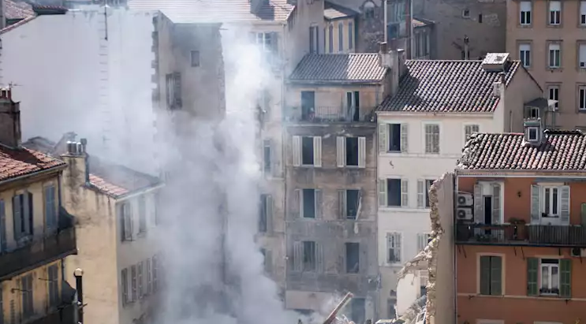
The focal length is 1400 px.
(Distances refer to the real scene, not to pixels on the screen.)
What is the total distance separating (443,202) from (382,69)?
15527mm

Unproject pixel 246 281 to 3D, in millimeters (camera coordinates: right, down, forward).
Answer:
(-1800, 4613, 54583)

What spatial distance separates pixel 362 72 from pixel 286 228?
676 centimetres

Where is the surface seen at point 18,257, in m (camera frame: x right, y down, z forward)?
(-6.41, 2.23, 33.08)

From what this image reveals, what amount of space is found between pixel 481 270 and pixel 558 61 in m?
28.4

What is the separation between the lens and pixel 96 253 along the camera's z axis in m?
41.9

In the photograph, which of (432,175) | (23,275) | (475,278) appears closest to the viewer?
(23,275)

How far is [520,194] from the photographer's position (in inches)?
1551

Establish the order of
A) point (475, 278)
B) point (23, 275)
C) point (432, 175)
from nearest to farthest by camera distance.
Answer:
1. point (23, 275)
2. point (475, 278)
3. point (432, 175)

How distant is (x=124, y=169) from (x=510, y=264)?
1422 cm

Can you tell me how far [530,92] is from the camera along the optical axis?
54.7 meters

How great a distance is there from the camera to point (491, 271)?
39.5 m

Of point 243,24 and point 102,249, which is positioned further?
point 243,24

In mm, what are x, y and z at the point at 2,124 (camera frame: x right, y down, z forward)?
(-7298, -954, 35565)

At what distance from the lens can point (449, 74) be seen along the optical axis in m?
53.6

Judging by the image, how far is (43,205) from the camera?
35.0 metres

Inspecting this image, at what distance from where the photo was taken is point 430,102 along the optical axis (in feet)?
171

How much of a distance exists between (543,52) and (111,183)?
29.2 metres

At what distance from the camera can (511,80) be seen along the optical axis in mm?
52121

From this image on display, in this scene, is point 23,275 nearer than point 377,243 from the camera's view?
Yes

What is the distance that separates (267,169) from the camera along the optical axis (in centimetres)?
5506

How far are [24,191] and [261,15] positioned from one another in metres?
23.9
